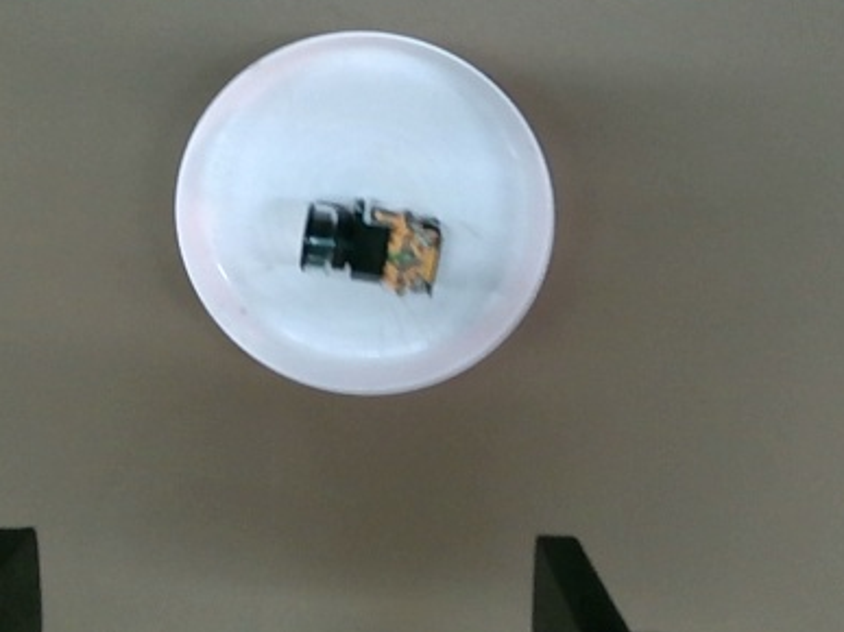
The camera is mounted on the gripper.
How far left/right must the TCP travel to sit in line with the plate at x=236, y=140? Measure in mm. That's 43 mm left.
What is the depth gap between the gripper fingertips and the plate at x=236, y=140, along the approach direction only? Measure in mm. That'd be 264 mm.
Before grasping, in my camera's picture, do I need to go up or down to point straight at the plate at x=236, y=140? It's up.
